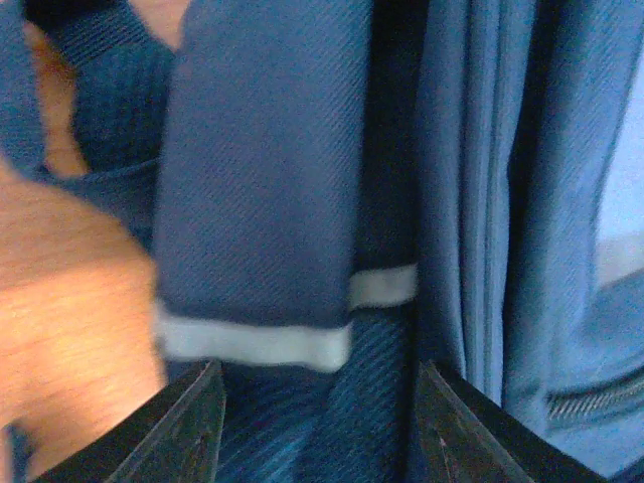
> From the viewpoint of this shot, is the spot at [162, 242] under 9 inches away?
Yes.
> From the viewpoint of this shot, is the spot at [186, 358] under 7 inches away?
Yes.
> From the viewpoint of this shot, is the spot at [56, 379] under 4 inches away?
No.
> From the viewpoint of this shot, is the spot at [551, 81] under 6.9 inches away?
Yes.
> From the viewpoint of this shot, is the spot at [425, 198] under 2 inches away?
No.
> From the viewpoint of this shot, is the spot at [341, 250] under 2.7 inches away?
No.
